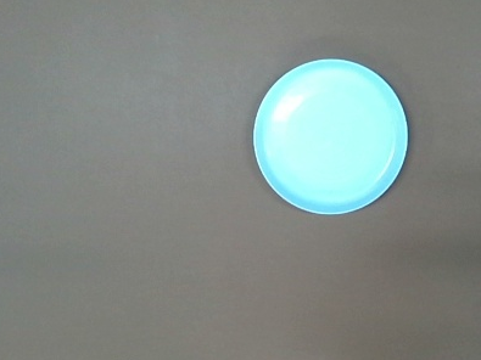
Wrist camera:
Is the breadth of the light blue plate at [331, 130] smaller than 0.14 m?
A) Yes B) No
B
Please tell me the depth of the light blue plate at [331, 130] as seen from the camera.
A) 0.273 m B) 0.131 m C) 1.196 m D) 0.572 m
D
